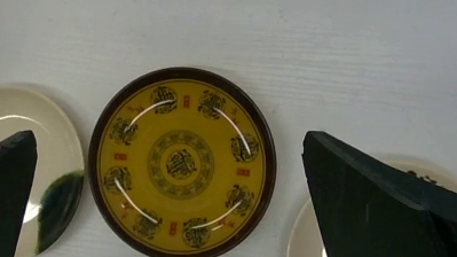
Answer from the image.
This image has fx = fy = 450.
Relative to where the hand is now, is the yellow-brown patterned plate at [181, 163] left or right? Right
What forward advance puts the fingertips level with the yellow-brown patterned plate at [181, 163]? 0.11 meters
